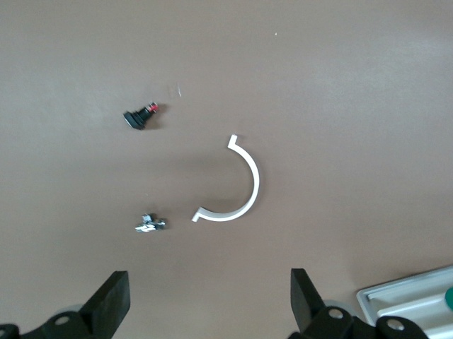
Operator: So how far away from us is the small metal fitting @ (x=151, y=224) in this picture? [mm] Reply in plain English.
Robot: 581 mm, roughly.
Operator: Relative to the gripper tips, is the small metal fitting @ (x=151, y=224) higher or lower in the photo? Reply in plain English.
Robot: The small metal fitting @ (x=151, y=224) is higher in the photo.
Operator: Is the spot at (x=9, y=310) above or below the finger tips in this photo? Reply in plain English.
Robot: The spot at (x=9, y=310) appears below the finger tips in the photo.
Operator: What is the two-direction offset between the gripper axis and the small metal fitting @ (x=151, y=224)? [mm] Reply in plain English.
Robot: Go 154 mm left and 84 mm down.
